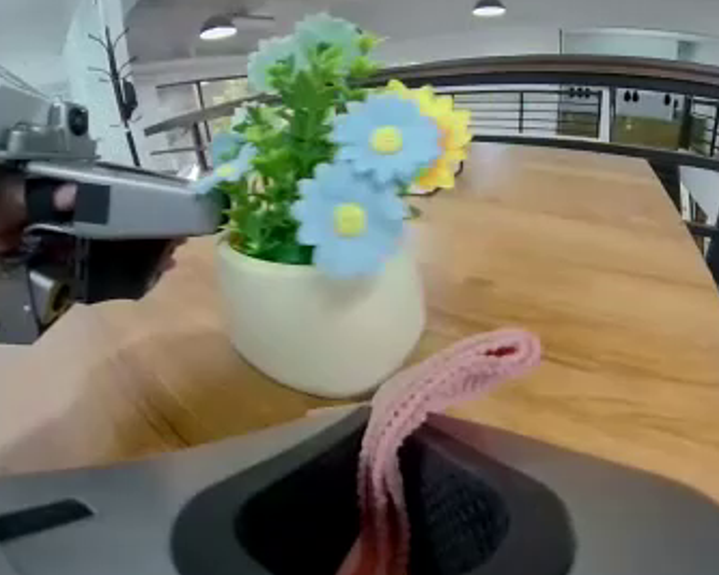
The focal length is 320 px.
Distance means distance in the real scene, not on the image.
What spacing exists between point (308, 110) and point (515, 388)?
18.3 centimetres

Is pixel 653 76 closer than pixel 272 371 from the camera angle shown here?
No

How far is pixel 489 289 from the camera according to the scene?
0.245m

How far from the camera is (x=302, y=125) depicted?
0.148 metres

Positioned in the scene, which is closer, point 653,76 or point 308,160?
point 308,160

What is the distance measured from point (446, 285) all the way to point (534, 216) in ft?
0.602

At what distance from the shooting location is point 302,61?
0.453 ft

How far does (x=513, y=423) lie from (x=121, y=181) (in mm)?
225

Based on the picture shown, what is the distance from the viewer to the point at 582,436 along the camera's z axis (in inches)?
5.26

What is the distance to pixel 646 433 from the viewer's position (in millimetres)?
123

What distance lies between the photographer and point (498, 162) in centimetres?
58.0

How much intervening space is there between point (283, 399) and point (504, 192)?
1.326ft

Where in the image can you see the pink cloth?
(427,386)

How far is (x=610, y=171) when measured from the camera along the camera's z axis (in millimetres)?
483

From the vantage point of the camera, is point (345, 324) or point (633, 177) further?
point (633, 177)

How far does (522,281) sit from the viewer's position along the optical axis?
0.248m

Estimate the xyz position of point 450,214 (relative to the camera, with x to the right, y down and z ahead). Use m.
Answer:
(0.111, -0.089, 0.380)

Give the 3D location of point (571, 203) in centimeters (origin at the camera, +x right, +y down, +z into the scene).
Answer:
(28.4, -10.9, 37.5)
